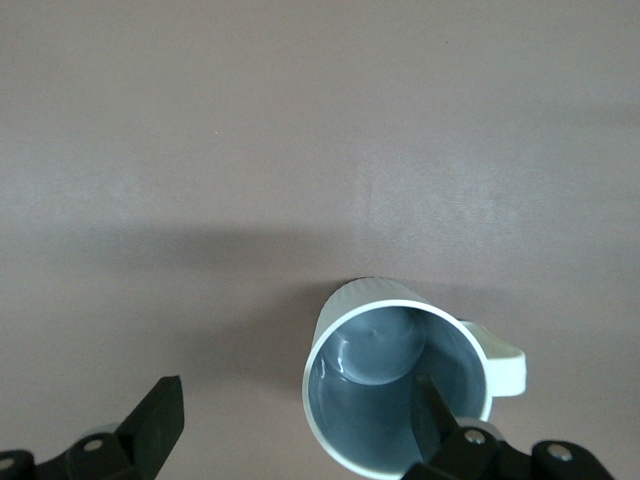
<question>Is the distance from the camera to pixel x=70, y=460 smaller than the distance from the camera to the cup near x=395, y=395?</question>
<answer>Yes</answer>
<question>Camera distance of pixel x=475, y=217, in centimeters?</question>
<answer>The camera is 24.6 cm from pixel x=475, y=217.</answer>
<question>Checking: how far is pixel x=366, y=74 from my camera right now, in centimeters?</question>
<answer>24.5 cm.</answer>
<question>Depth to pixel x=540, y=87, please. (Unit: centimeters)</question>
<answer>Roughly 24.0 cm from the viewpoint.</answer>
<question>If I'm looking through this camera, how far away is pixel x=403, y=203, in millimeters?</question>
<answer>Close to 248 mm.</answer>
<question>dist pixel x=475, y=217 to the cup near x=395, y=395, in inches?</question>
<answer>I'd say 4.8 in.</answer>
